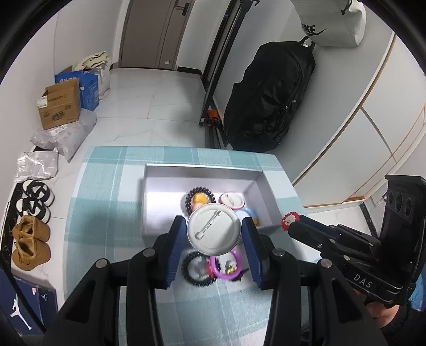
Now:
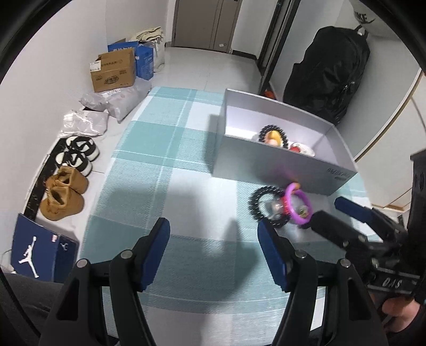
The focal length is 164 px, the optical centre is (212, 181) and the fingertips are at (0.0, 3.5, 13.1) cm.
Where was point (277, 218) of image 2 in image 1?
[206, 278]
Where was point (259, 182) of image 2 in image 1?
[187, 248]
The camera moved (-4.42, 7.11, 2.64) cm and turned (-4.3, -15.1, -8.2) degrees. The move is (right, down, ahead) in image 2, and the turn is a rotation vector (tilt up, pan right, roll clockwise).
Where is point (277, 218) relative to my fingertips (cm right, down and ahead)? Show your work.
In image 1: (206, 278)
Lens distortion: too large to triangulate
Estimated depth ~ 16.7 cm
Right of the camera ~ 7.1 cm
Down from the camera ~ 4.0 cm
Offset = (right, down, depth) - fingertips = (7.1, 4.0, 16.7) - (0.0, 3.5, 13.1) = (7.1, 0.5, 3.6) cm
Between the fingers? no
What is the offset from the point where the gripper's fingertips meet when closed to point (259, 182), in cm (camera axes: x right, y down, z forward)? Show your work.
In image 1: (187, 248)
Lens distortion: too large to triangulate
Estimated depth ~ 18.5 cm
Right of the camera = (x - centre x) * depth / focal length = (259 - 212) * 18.5 / 164 = 5.3 cm
Down from the camera = (y - centre y) * depth / focal length = (182 - 181) * 18.5 / 164 = 0.1 cm
Offset = (right, down, depth) - fingertips = (5.3, 0.1, 18.5) - (0.0, 3.5, 13.1) = (5.3, -3.4, 5.4) cm
Between the fingers? no
